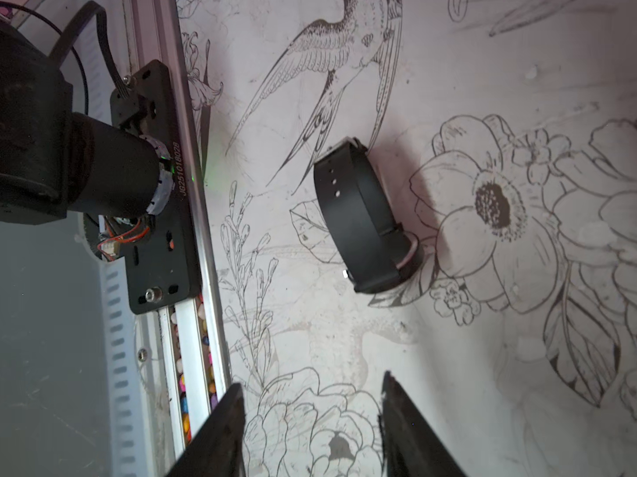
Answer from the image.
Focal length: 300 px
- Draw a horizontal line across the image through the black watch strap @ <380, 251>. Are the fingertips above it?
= no
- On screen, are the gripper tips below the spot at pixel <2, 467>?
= no
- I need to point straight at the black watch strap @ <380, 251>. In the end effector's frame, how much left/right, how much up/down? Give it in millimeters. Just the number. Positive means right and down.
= [28, -24]
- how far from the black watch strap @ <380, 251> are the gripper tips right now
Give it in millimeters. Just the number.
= 61
